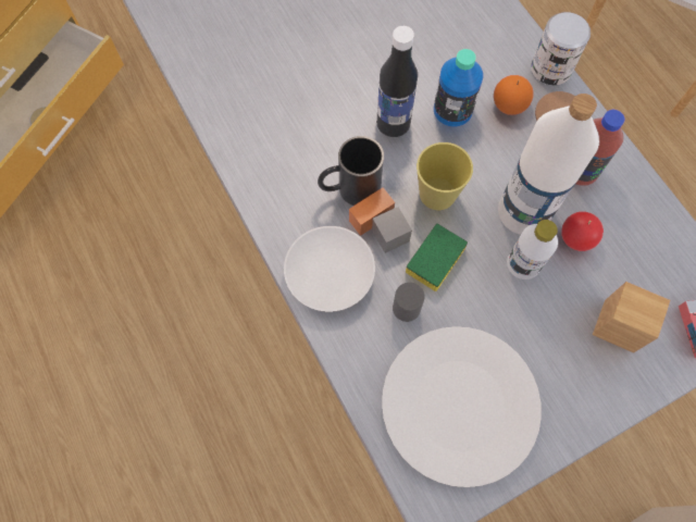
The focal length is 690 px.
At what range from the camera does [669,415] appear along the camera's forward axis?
1935 mm

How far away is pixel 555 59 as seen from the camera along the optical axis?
1.162 metres

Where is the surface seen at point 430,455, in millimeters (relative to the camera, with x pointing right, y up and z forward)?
(118, -280, 989)

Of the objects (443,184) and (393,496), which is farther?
(443,184)

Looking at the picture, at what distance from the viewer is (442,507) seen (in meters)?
0.974

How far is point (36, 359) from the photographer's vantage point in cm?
199.4

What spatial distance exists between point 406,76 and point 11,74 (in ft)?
4.421

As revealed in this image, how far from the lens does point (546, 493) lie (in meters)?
1.861

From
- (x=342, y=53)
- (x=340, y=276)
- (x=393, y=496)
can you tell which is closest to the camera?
(x=393, y=496)

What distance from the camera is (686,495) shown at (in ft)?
6.098

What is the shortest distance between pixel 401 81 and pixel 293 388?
1.141 metres

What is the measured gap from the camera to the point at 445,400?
1.024 m

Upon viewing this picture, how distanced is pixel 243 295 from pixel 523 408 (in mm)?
1204

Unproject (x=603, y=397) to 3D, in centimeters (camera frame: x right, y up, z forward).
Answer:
(38.2, -20.5, 103.0)

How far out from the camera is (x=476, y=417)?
101.5 centimetres

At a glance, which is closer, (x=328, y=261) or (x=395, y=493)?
(x=395, y=493)

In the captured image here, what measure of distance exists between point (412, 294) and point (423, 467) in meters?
0.249
